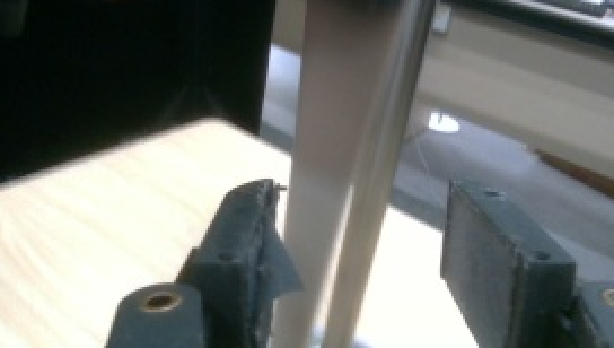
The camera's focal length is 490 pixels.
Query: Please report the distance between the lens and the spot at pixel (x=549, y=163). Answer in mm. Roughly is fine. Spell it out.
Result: Two thousand seventeen millimetres
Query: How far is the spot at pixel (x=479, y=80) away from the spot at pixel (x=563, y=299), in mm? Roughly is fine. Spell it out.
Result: One thousand four hundred eighty-four millimetres
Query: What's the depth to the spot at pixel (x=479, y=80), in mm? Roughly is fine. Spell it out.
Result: One thousand four hundred forty-nine millimetres
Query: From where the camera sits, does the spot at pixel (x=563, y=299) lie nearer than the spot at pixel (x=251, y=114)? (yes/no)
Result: Yes
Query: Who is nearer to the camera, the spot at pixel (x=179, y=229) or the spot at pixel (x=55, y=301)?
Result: The spot at pixel (x=55, y=301)
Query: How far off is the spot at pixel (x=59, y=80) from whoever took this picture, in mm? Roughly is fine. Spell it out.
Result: One thousand one hundred eighty-eight millimetres
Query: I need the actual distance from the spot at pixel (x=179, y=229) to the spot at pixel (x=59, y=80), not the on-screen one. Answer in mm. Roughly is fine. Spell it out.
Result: Eight hundred eighty-five millimetres
